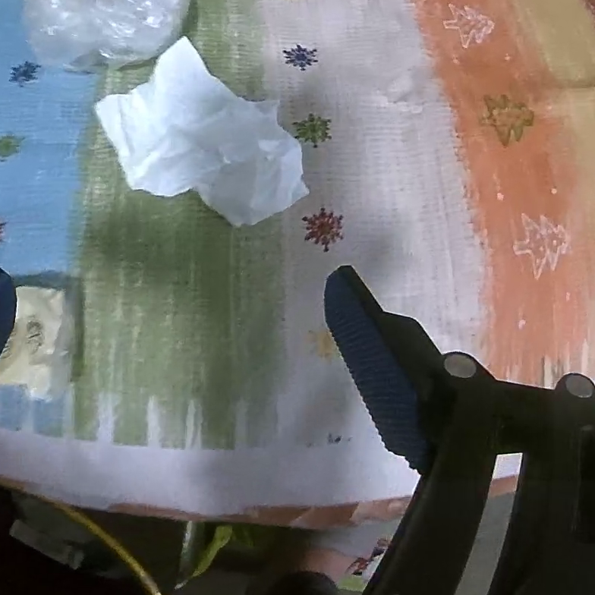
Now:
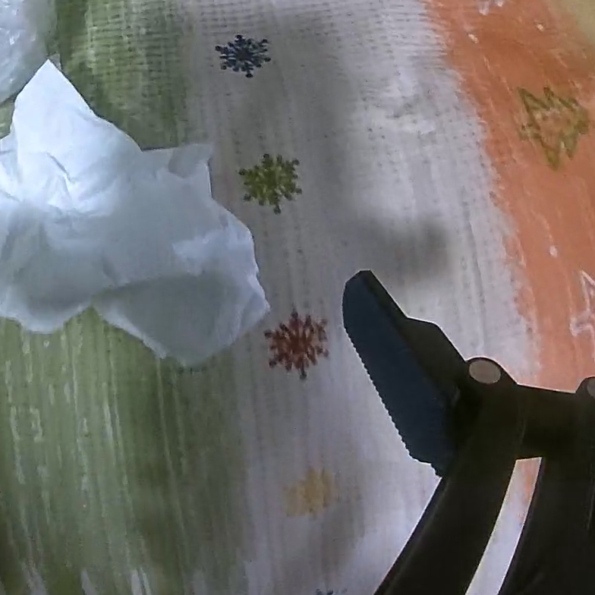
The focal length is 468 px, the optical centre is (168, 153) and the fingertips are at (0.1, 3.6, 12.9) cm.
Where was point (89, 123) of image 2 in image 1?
[205, 78]
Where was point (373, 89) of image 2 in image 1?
[382, 84]
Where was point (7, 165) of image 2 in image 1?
[146, 98]
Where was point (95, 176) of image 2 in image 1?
[205, 110]
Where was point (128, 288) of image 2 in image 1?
[218, 180]
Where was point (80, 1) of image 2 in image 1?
[193, 10]
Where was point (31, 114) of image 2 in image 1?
[166, 70]
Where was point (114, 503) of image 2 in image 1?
[187, 338]
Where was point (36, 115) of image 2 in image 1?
[170, 71]
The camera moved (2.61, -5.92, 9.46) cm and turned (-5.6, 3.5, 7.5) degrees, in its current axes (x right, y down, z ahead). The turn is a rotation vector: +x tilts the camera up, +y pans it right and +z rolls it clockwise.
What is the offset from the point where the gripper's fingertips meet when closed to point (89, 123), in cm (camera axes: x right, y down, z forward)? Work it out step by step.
Match in image 1: (205, 78)
Lens distortion: small
Without the rotation = (205, 78) rotated by (5.6, -3.5, -7.5) degrees = (164, 28)
Parallax in y = 28 - 123 = -95 px
Pixels from centre = 28 - 153 = -125 px
Depth = (focal length * move down - pixels from centre * move ahead) / parallax = (468 * (-5.92) - (-125) * 9.46) / (-95) = (-2770.56 - (-1182.5)) / (-95) = -1588.06 / (-95) = 16.7 cm
Right of the camera = (x - centre x) * depth / focal length = (89 - 168) * 16.7 / 468 = -2.8 cm
Down from the camera = (y - centre y) * depth / focal length = (123 - 153) * 16.7 / 468 = -1.1 cm
Offset = (right, down, depth) - fingertips = (-2.8, -1.1, 16.7) - (0.1, 3.6, 12.9) = (-2.9, -4.7, 3.8) cm
Would closing now pinch that exact spot? no
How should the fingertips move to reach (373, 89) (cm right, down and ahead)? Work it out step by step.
Match in image 1: (382, 84)
Lens distortion: too large to triangulate
Depth ≈ 17.4 cm
Right of the camera ≈ 8.2 cm
Down from the camera ≈ -2.6 cm
Offset = (right, down, depth) - fingertips = (8.2, -2.6, 17.4) - (0.1, 3.6, 12.9) = (8.1, -6.2, 4.5) cm
Would closing now pinch that exact spot? no
